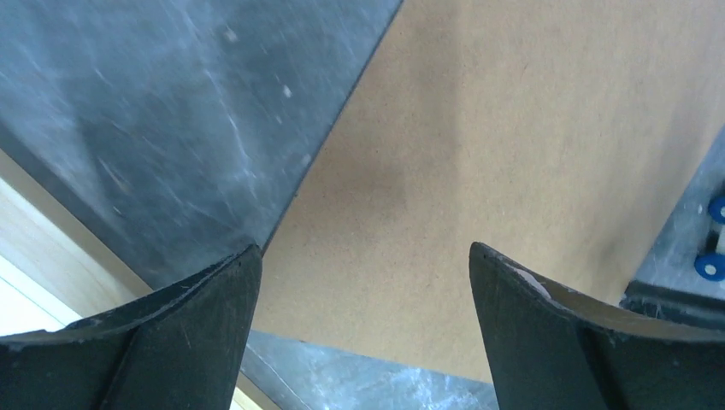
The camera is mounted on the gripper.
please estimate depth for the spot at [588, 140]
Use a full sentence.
The spot at [588, 140] lies at roughly 226 mm from the camera.
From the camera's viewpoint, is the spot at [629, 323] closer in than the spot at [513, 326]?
yes
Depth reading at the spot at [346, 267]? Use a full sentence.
In this image, the depth of the spot at [346, 267] is roughly 171 mm.
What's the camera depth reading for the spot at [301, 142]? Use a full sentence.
The range from the camera to the spot at [301, 142] is 144 mm.
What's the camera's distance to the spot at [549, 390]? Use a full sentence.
Relative to the camera, the spot at [549, 390] sits at a depth of 83 mm.
